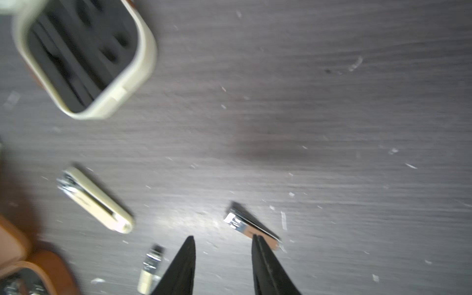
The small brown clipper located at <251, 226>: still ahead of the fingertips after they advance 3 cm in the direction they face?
yes
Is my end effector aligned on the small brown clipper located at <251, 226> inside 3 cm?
no
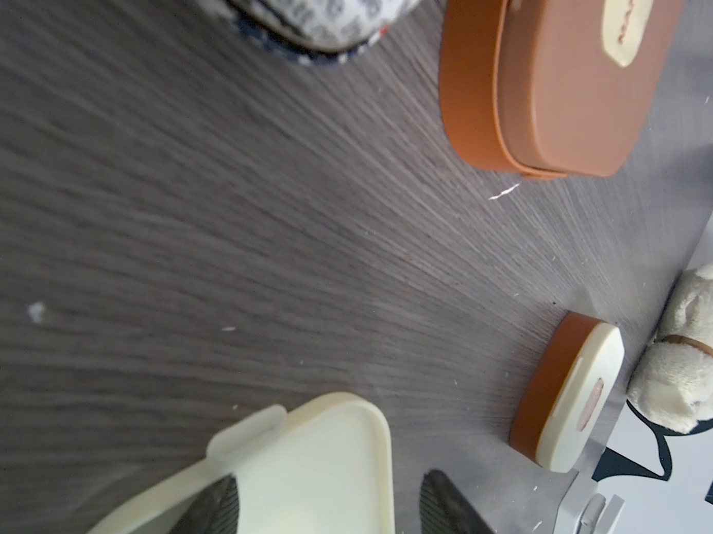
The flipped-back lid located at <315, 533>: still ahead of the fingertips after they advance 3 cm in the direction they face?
no
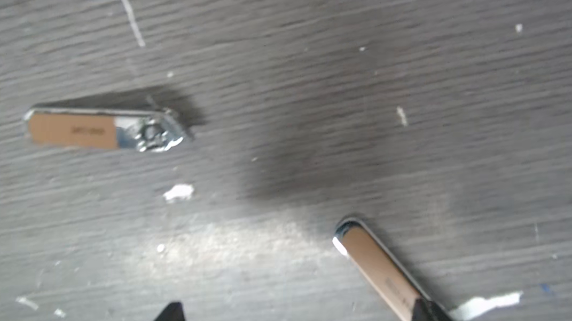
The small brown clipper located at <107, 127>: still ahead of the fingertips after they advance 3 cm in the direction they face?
yes
